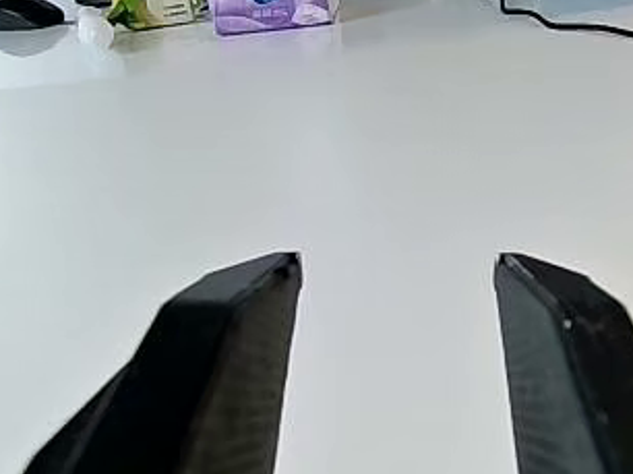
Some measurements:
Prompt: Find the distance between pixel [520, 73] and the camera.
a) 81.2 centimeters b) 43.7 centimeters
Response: b)

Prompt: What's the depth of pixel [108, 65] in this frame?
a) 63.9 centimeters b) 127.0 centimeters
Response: a)

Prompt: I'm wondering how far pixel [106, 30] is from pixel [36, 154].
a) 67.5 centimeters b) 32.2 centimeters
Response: b)

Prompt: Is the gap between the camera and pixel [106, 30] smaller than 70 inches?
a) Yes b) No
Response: a)

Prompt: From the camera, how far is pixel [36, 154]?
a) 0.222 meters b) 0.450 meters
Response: b)

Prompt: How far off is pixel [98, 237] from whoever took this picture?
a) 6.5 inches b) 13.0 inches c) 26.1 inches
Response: b)

